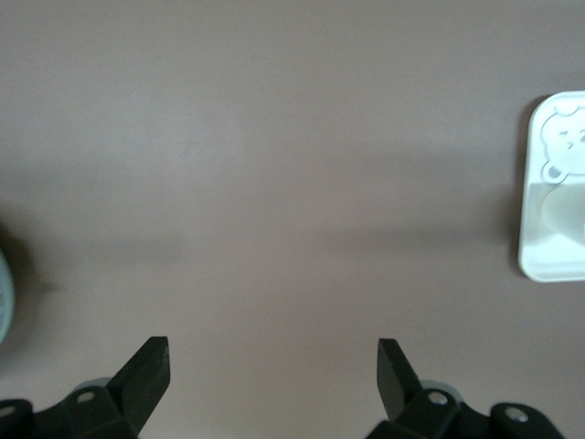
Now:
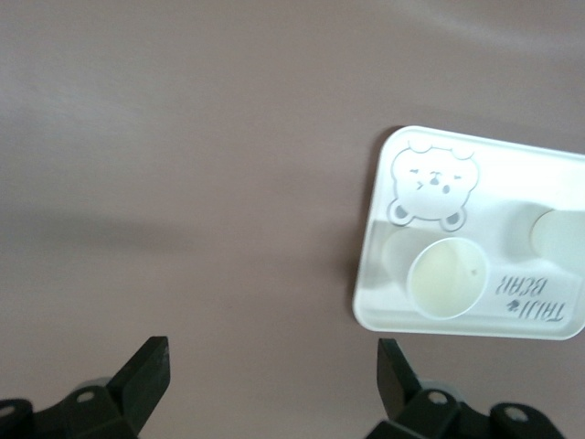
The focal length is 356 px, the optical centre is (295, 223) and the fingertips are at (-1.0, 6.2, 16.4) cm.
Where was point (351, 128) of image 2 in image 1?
[499, 106]
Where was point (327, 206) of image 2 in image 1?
[485, 178]
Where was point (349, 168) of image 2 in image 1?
[500, 142]
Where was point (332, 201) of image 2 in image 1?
[489, 173]
